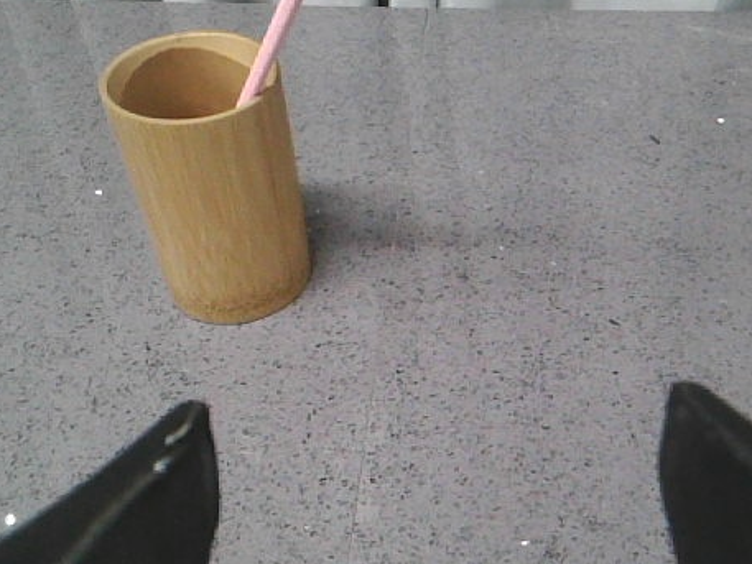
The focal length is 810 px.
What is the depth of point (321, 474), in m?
0.360
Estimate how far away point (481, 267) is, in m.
0.456
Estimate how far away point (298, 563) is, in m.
0.330
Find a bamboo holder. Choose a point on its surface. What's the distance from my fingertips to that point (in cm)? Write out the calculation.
Where the fingertips would meet: at (453, 453), depth ≈ 11.7 cm
Bamboo holder: at (209, 160), depth ≈ 35.0 cm
Ahead = object depth - fingertip depth = 35.0 - 11.7 = 23.3 cm
Right of the fingertips ≈ -9.9 cm
Down from the fingertips ≈ -6.2 cm
Straight-line distance = √(ahead² + right² + down²) = √(23.3² + (-9.9)² + (-6.2)²) = 26.1 cm
